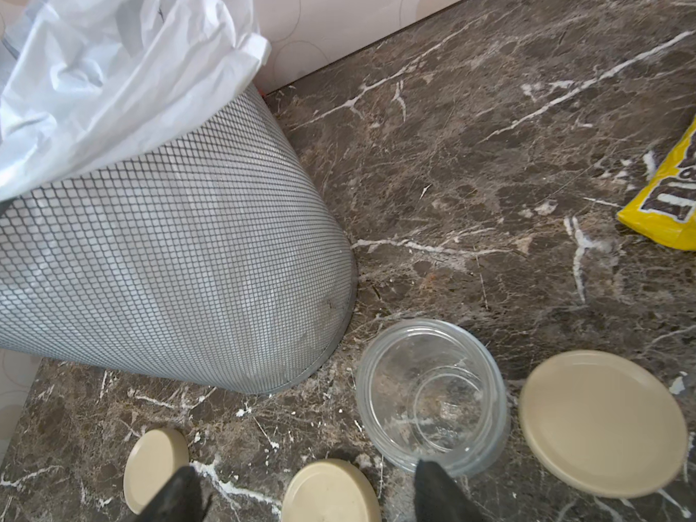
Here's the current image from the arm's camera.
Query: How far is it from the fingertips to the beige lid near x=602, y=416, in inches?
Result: It's 8.7 in.
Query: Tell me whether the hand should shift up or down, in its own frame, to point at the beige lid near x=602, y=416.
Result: The gripper should go down.
